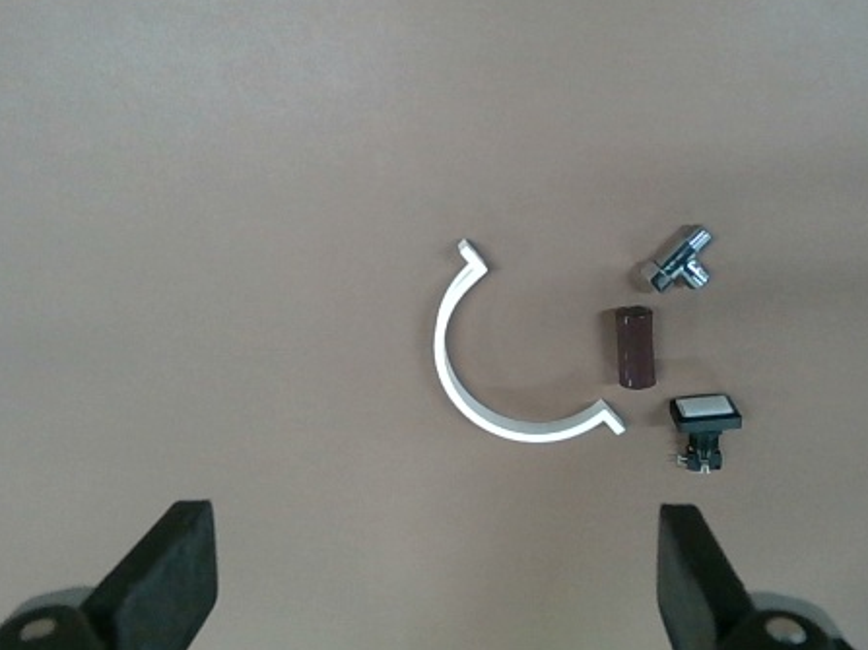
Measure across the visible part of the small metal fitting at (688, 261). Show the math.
True size ≈ 5.1 cm
Endpoints: (657, 290), (706, 245)
Size in pixels = √((706 − 657)² + (290 − 245)²) = 67 px
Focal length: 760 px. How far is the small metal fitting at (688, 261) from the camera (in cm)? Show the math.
Depth = focal length × true size / size in pixels = 760 × 5.1 / 67 = 57.9 cm
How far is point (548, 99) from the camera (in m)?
0.573
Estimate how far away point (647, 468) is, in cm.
63.7
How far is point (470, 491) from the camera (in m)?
0.641
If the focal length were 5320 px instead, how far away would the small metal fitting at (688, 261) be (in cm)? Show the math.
Depth = focal length × true size / size in pixels = 5320 × 5.1 / 67 = 405.0 cm
